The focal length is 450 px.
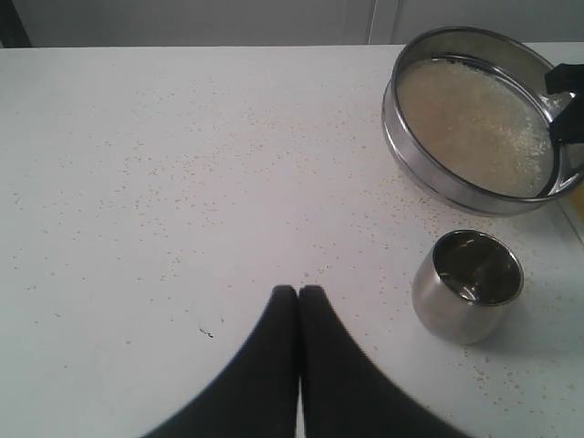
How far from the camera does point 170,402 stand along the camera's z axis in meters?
0.338

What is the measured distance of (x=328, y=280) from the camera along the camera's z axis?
1.344 ft

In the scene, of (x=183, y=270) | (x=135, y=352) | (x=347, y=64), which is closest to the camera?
(x=135, y=352)

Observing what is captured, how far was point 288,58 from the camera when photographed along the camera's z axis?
0.649m

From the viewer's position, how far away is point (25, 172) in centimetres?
49.0

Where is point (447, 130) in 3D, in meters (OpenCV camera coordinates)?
(0.160, -0.070, 0.460)

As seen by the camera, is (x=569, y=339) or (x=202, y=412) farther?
(x=569, y=339)

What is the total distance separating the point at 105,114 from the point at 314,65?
0.288 metres

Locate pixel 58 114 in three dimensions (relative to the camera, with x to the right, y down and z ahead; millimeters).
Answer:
(-284, -103, 556)

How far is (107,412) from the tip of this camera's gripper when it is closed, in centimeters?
28.1

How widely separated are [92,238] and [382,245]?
0.918 ft

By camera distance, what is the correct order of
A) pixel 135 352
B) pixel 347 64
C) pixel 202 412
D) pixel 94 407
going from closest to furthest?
pixel 202 412 < pixel 94 407 < pixel 135 352 < pixel 347 64

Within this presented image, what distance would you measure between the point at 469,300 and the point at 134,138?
0.402 meters

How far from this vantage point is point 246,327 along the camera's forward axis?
1.242 ft

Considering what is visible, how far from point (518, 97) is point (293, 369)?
0.511 metres

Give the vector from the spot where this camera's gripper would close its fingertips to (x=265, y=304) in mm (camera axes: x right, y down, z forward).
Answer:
(-24, 61, 273)

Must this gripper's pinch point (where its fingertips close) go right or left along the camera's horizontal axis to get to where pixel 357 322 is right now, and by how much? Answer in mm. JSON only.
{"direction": "right", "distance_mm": 55}

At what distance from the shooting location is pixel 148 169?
498mm

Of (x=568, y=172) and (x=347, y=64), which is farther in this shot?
(x=347, y=64)

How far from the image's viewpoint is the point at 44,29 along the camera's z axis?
989mm

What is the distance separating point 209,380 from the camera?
34.9 centimetres

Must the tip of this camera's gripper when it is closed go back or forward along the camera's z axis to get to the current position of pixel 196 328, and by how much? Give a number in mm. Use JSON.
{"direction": "forward", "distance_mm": 257}

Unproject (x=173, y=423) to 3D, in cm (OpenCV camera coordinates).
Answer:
(-1.6, 3.1, 6.2)

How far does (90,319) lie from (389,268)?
0.265m

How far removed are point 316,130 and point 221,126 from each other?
4.57 inches

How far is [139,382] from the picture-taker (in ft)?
1.137

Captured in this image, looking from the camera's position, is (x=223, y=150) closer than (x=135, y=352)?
No
